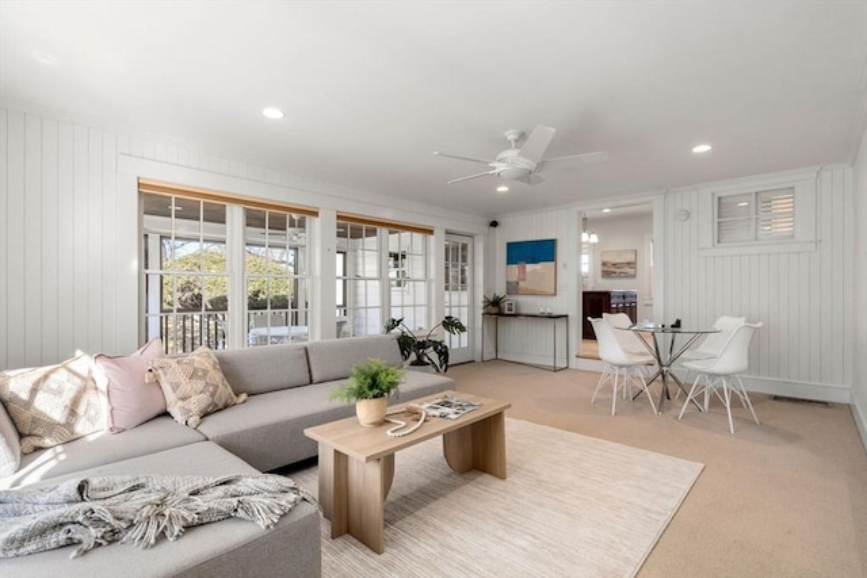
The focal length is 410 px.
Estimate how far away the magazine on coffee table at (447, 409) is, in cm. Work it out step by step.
Edge pixels: (421, 404), (475, 410)
True span ≈ 34.0 cm
Span in pixels = √((475 - 421)² + (410 - 404)²) = 54 px
Distance from the camera = focal length × true span / span in pixels = 410 × 34.0 / 54 = 258.1 cm
